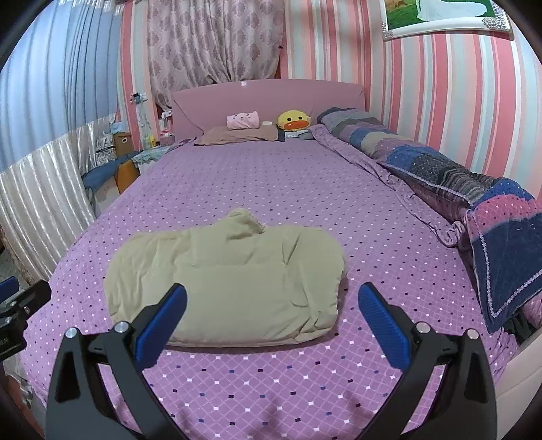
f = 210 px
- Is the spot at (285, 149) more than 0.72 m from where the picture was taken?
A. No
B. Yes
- B
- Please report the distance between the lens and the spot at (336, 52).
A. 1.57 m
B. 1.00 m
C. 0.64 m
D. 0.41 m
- A
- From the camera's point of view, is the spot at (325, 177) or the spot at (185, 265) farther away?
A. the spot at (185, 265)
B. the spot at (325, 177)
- B
